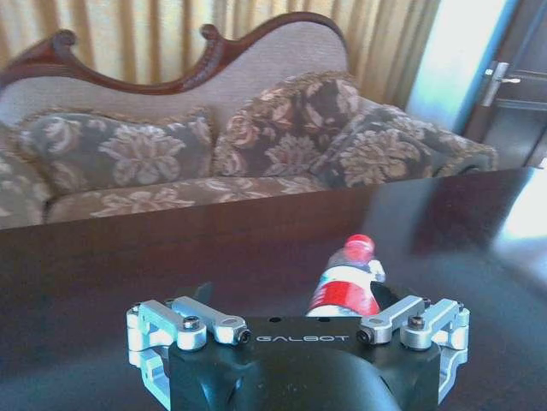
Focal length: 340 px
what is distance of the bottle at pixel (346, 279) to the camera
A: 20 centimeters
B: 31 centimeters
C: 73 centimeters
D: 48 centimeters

B

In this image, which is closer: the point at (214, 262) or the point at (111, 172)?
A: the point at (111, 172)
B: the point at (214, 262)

B

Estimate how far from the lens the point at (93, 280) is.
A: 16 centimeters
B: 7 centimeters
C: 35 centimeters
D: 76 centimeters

C

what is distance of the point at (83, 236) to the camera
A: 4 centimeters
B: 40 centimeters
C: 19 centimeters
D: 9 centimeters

B

